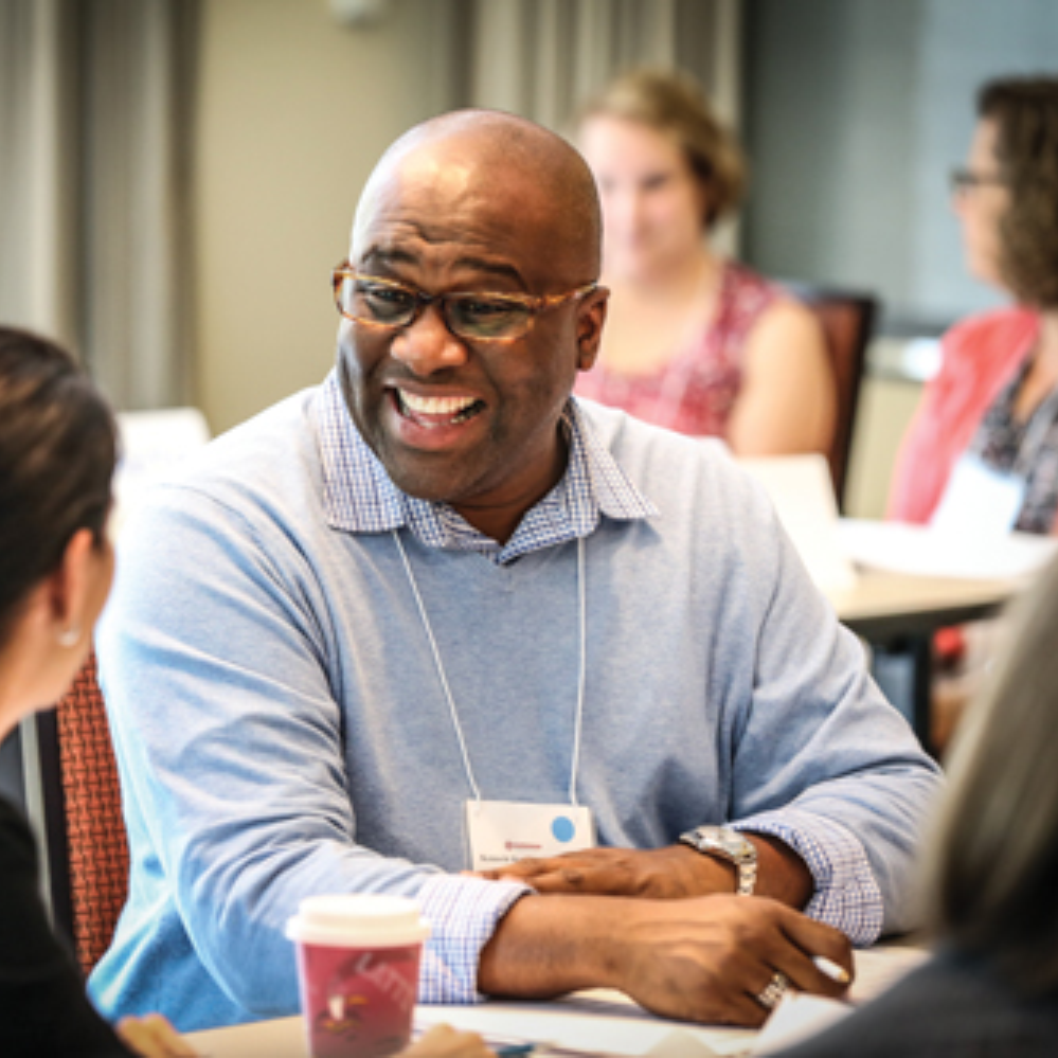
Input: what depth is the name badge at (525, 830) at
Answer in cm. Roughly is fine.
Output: It's 162 centimeters away.
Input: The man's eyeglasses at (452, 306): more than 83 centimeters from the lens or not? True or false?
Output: true
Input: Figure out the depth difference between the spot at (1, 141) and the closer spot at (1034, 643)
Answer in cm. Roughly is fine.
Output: Looks like 275 centimeters.
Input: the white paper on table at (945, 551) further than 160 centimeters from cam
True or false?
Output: true
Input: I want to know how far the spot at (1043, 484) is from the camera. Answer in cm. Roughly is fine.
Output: Its depth is about 294 centimeters.
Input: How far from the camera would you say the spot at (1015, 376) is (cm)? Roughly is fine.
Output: Its depth is about 305 centimeters.
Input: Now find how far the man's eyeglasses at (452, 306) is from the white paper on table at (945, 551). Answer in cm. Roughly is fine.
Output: My estimate is 131 centimeters.
